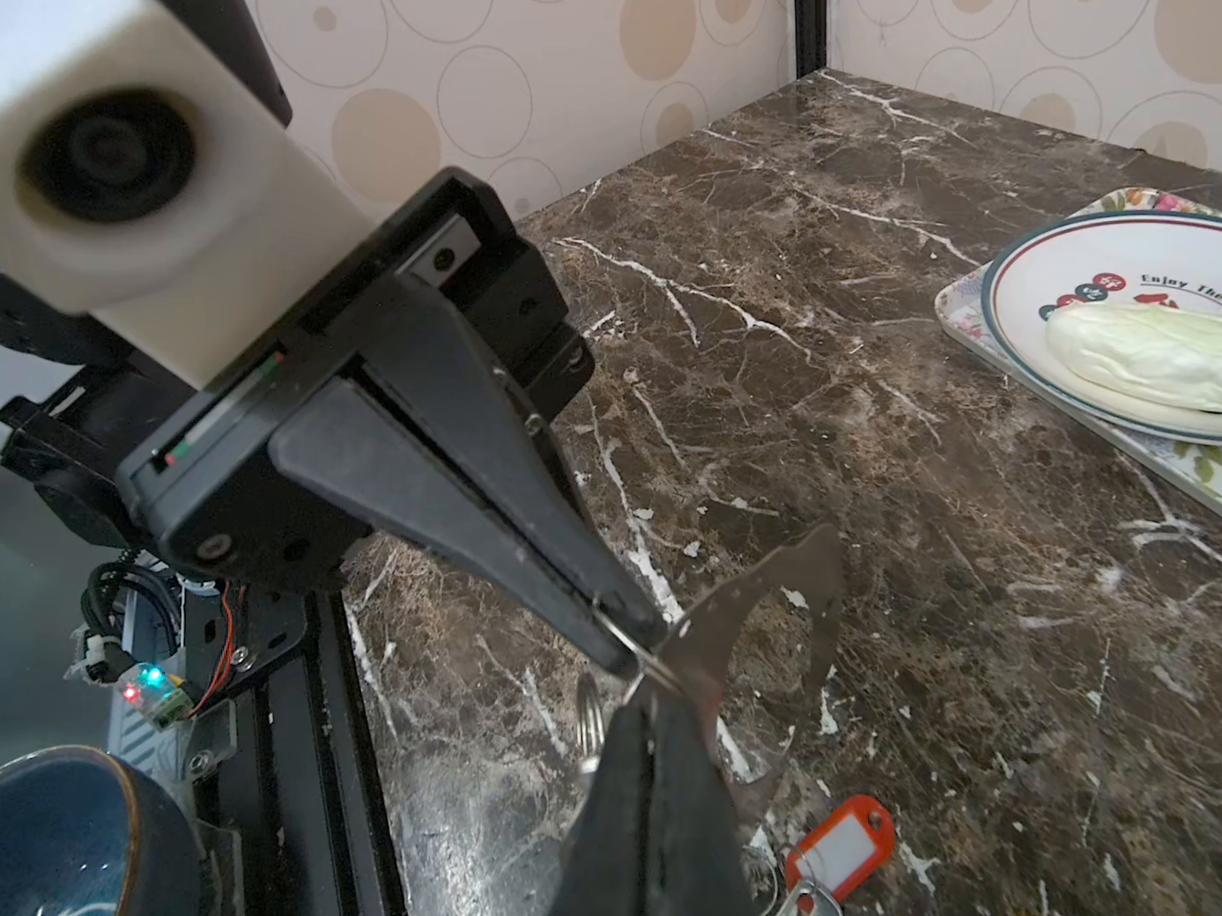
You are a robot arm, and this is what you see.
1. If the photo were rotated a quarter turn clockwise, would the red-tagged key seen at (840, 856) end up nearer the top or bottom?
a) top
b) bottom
b
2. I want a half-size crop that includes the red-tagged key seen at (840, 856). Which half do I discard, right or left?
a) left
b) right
a
